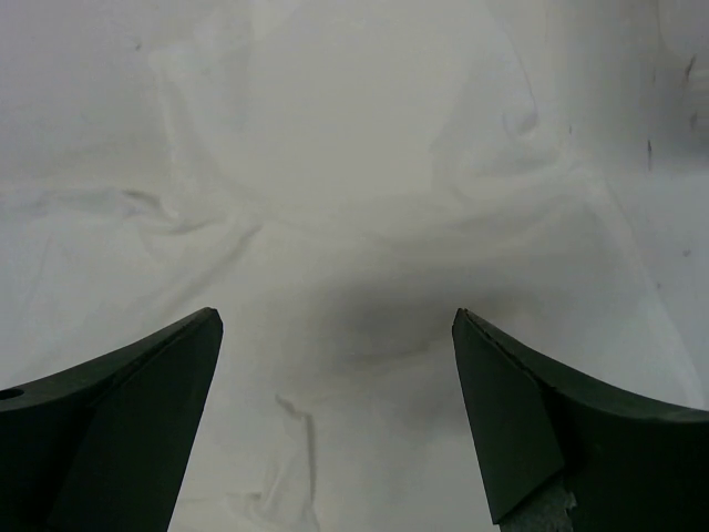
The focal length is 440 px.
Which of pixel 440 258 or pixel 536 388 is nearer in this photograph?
pixel 536 388

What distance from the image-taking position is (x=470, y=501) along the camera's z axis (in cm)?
26.5

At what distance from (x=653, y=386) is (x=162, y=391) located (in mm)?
254

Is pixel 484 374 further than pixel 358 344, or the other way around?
pixel 358 344

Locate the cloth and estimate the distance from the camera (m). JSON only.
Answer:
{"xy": [355, 166], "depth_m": 0.235}

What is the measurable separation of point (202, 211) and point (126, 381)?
0.576ft

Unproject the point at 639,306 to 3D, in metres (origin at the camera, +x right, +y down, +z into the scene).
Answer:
(0.154, 0.018, 0.231)

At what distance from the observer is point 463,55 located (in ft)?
0.716

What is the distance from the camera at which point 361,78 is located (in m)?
0.226

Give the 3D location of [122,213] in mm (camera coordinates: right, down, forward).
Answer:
(-137, -35, 255)

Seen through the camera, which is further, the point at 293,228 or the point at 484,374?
the point at 293,228

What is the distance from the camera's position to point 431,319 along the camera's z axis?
24.6 centimetres

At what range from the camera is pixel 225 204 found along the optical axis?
247mm

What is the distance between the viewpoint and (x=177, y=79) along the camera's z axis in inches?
9.30

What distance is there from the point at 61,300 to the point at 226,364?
11.3cm

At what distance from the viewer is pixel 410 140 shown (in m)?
0.229

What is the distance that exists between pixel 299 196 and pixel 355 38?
0.087m

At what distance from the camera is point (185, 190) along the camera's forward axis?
0.812 ft
